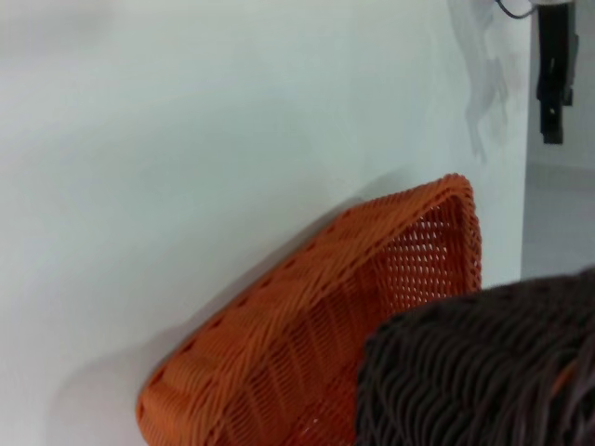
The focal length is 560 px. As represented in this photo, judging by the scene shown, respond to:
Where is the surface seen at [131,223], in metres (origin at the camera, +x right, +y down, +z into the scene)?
(-0.095, 0.000, 0.312)

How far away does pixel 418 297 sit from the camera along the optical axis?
0.48m

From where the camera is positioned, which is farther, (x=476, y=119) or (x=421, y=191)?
(x=476, y=119)

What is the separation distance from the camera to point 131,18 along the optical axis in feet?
0.96

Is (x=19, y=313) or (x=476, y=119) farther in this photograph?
(x=476, y=119)

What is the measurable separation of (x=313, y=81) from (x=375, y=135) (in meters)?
0.09

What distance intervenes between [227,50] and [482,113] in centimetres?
36.3

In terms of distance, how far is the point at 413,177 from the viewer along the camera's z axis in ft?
1.74

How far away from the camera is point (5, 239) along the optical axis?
0.26m

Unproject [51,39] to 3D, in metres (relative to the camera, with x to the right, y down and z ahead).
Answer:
(-0.117, -0.086, 0.264)

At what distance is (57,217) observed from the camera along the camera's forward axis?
280 millimetres

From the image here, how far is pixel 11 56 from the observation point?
25.2cm

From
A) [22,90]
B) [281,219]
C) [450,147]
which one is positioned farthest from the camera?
[450,147]

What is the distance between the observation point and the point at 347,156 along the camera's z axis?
0.45m

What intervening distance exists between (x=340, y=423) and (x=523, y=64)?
47.4 cm

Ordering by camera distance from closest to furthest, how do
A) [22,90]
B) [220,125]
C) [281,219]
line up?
[22,90]
[220,125]
[281,219]

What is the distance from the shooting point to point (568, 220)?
117.0 centimetres

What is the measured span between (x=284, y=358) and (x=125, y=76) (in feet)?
0.73

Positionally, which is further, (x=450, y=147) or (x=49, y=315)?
(x=450, y=147)

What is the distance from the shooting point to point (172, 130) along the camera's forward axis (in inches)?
12.63

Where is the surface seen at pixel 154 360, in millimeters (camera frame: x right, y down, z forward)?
(-89, 82, 338)

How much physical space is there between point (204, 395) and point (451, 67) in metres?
0.41

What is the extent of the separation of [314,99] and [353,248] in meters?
0.13
